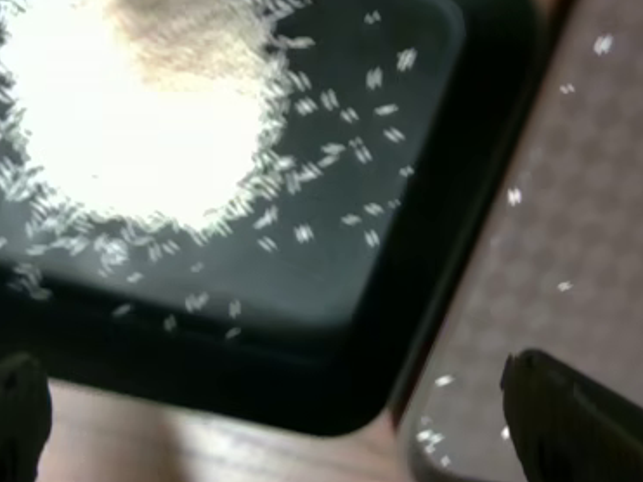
The gripper must shift which way to line up with the matte black tray @ (331, 297), left or right?
Right.
Quick check: fingertips to the matte black tray @ (331, 297), along the approach axis, how far? Roughly is fine.
130 mm.
